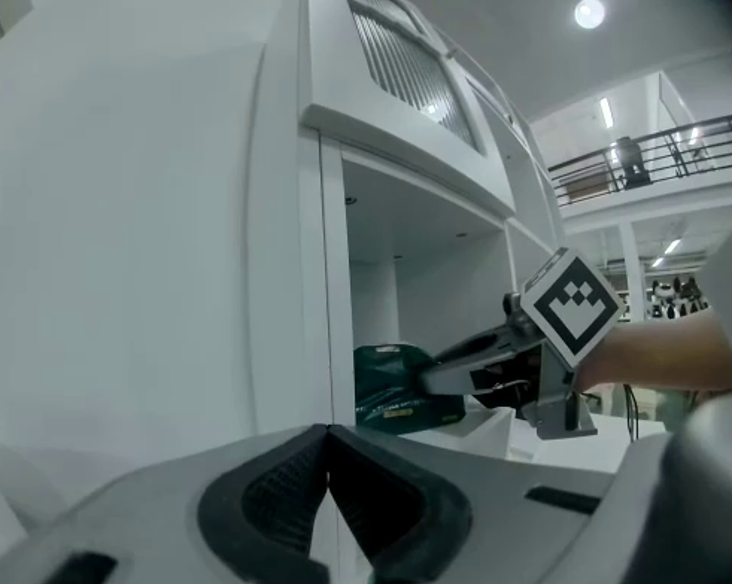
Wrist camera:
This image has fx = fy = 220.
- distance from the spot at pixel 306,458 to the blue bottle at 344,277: Can't see any blue bottle.
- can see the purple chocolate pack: No.
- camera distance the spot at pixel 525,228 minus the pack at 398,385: 14.6 centimeters.
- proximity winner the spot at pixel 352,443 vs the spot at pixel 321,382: The spot at pixel 352,443.
